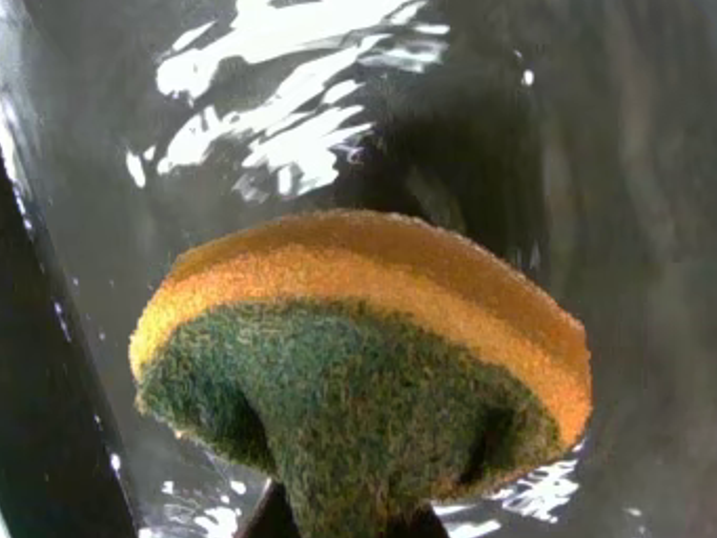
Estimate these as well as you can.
Relative to the camera, is the sponge at pixel <360, 364> nearer than the point at <293, 200>? Reply YES or NO.
YES.
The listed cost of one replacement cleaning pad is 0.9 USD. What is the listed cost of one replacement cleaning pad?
0.9 USD
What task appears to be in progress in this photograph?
Wiping a surface
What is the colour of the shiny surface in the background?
Dark grey
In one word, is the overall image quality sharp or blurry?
Blurry
